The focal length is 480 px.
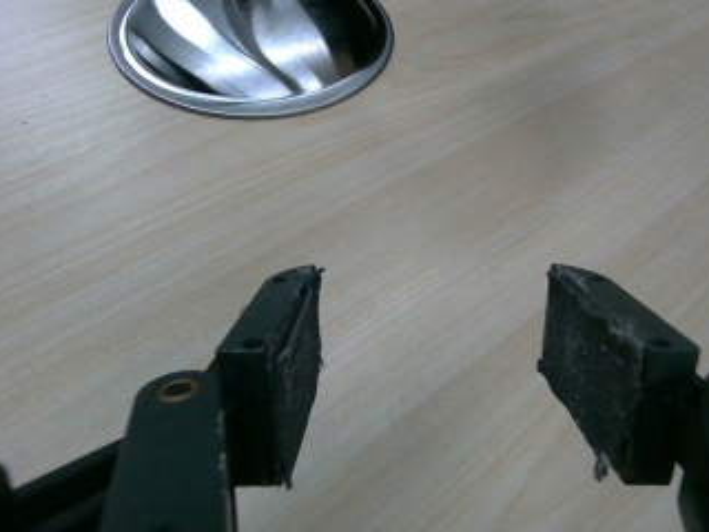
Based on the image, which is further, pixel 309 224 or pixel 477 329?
pixel 309 224

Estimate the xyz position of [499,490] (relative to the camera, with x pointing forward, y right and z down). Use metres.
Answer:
(0.143, 0.044, 0.068)

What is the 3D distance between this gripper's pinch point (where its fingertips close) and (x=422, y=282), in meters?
0.07

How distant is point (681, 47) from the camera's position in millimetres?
312

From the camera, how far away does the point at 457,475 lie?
0.14m

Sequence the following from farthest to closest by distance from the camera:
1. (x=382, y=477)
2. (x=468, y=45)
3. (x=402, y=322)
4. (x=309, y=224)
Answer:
1. (x=468, y=45)
2. (x=309, y=224)
3. (x=402, y=322)
4. (x=382, y=477)

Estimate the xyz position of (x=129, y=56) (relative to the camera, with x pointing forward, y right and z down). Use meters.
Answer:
(0.242, -0.108, -0.102)

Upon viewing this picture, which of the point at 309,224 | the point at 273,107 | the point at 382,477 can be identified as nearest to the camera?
the point at 382,477

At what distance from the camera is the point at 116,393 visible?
154mm

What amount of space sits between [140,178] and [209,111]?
4.7cm

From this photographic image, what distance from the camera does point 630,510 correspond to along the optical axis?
0.14 m

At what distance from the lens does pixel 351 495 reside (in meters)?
0.14

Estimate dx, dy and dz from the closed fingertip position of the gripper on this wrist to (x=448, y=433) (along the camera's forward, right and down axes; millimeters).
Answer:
(39, 11, 46)

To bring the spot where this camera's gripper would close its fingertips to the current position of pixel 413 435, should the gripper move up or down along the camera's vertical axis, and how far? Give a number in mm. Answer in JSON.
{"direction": "down", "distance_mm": 46}

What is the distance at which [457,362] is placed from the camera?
16.6 cm

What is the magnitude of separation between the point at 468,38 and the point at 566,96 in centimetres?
7.1

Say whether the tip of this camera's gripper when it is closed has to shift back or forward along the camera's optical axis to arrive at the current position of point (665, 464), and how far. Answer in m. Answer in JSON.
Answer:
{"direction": "back", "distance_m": 0.045}

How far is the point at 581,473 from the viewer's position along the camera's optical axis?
147 mm

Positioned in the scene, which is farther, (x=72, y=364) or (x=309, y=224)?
(x=309, y=224)

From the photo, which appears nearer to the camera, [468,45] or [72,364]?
[72,364]

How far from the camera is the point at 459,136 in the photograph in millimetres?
237

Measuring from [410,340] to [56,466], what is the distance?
0.11 m

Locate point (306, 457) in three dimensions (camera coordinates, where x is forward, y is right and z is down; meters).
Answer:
(0.145, -0.014, 0.057)

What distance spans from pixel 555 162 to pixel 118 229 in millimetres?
197

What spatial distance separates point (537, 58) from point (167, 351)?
10.35 inches

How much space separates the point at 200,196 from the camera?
201mm

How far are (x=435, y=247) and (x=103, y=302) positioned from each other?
0.12m
